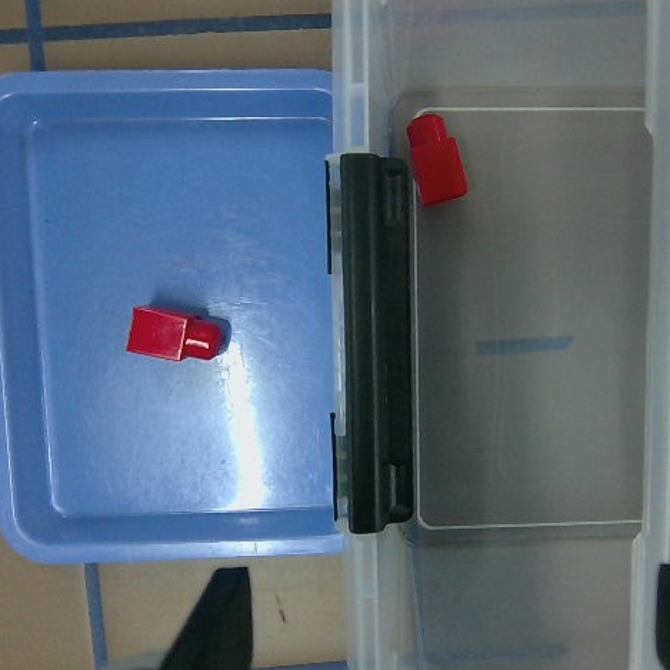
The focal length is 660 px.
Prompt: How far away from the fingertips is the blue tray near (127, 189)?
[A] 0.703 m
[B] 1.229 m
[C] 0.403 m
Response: C

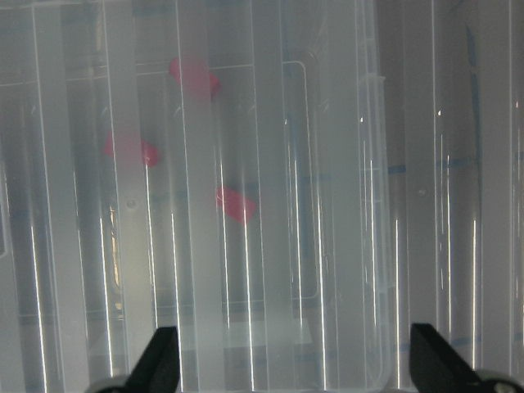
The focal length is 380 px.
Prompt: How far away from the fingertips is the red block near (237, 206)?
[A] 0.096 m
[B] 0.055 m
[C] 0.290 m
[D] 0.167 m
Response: D

